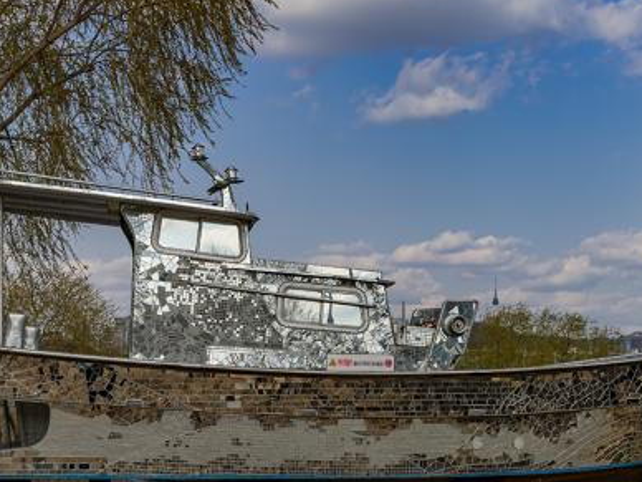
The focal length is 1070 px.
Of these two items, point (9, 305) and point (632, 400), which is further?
point (9, 305)

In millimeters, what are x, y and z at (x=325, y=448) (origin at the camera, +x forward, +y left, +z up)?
(13473, -54, -2611)

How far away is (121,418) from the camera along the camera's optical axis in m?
13.4

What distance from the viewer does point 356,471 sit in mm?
13510

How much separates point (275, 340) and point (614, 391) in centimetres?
453

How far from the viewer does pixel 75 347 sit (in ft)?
91.7

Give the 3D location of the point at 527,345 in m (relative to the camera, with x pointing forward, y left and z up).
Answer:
(44.19, -8.60, -4.35)

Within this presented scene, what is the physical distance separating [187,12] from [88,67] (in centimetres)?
165

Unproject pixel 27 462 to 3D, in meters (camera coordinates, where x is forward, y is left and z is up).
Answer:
(13.23, 3.57, -2.70)

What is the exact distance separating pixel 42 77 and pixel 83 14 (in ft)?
4.19

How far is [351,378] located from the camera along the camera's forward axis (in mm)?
13390

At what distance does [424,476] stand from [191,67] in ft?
23.1

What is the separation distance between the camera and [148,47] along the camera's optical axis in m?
16.0

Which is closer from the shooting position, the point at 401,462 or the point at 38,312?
the point at 401,462

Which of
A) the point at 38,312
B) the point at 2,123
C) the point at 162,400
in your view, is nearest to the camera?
the point at 162,400

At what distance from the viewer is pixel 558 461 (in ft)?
45.3

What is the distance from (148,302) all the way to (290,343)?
1.93 metres

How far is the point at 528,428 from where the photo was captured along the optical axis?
13733mm

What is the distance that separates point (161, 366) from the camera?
1321 cm

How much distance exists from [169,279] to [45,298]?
9.92 metres

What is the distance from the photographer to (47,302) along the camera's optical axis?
2373cm

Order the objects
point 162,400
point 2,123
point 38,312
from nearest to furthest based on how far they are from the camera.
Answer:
point 162,400
point 2,123
point 38,312

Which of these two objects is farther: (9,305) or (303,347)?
(9,305)
